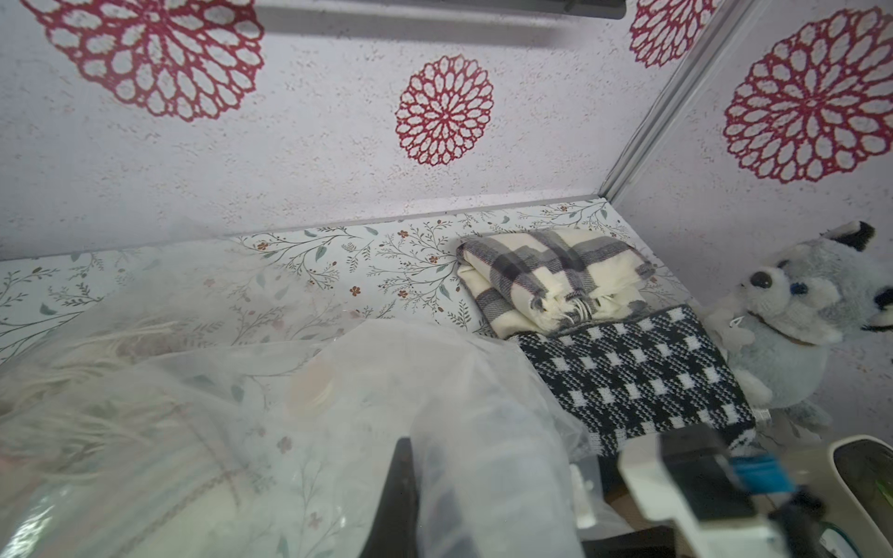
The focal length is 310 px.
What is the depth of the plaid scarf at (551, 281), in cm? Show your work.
Real size ≈ 27.5 cm
Endpoints: (468, 289), (653, 272)
Apparent size = √((653 - 468)² + (289 - 272)²) = 186 px
Depth = focal length · real size / apparent size = 310 · 27.5 / 186 = 45.8 cm
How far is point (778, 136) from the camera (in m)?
0.495
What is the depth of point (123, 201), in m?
0.440
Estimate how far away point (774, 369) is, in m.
0.401
